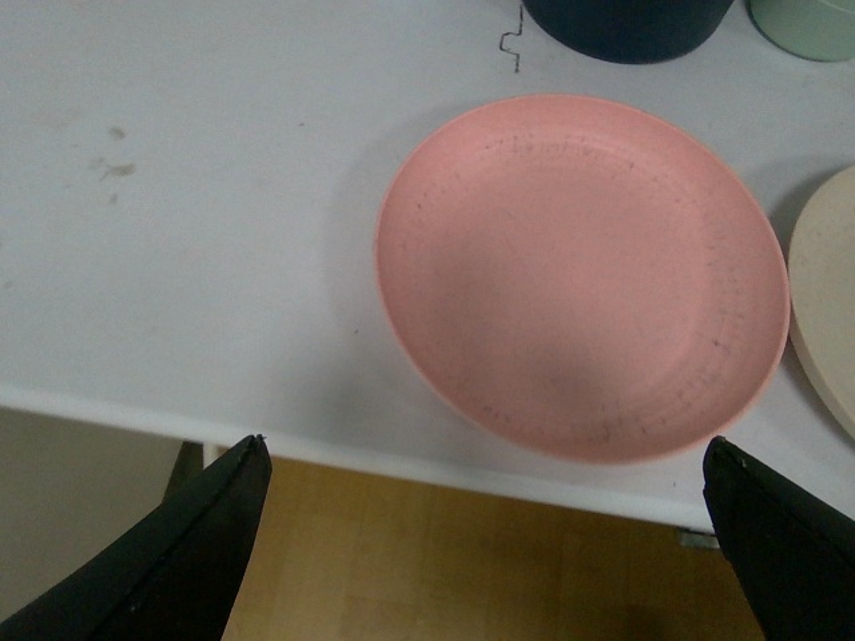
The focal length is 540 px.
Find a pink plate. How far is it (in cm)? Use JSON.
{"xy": [583, 273], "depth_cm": 31.0}
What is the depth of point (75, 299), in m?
0.292
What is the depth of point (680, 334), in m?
0.297
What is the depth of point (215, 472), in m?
0.086
